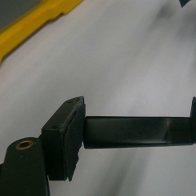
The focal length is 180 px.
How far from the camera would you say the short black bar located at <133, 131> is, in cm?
8.4 centimeters

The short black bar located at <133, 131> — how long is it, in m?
0.053 meters

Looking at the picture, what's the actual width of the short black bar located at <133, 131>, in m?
0.014 meters

